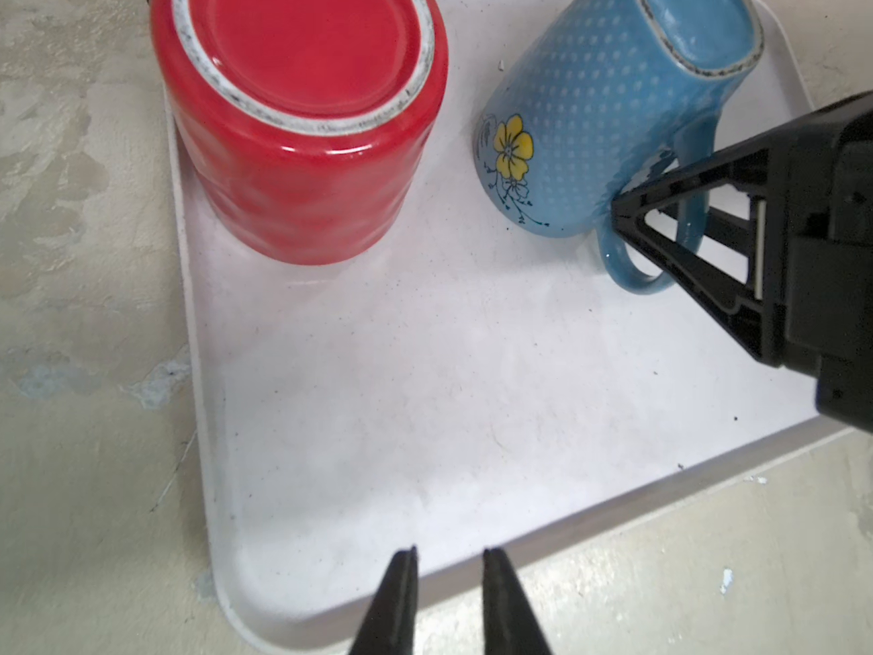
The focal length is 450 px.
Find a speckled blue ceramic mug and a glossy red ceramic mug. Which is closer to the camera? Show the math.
Speckled blue ceramic mug: pixel (609, 100), depth: about 15.7 cm
Glossy red ceramic mug: pixel (296, 19), depth: about 11.9 cm
Comparison: 11.9 < 15.7
Closer to the camera: glossy red ceramic mug
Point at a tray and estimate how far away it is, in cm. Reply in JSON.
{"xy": [381, 439], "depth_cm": 17.9}
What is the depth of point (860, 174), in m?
0.110
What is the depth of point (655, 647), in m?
0.201
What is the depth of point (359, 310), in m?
0.186
